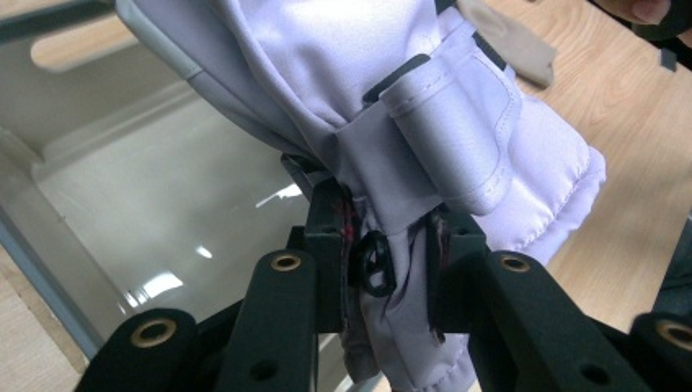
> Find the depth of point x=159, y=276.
Approx. 226 mm.
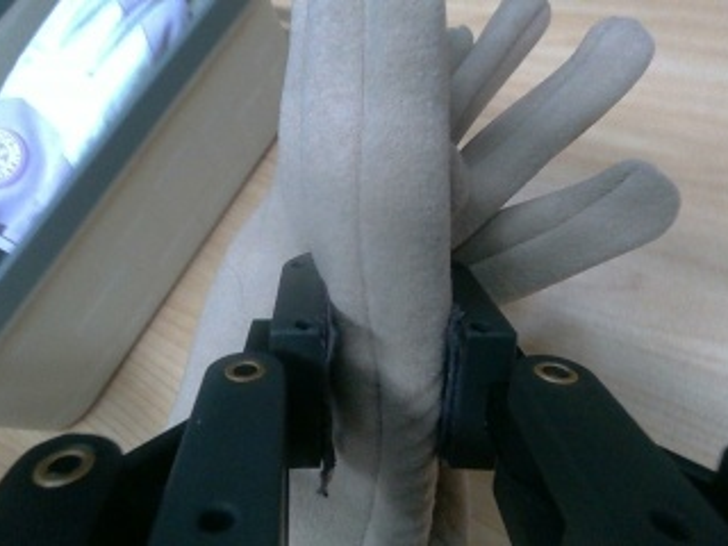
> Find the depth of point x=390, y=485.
Approx. 92 mm.
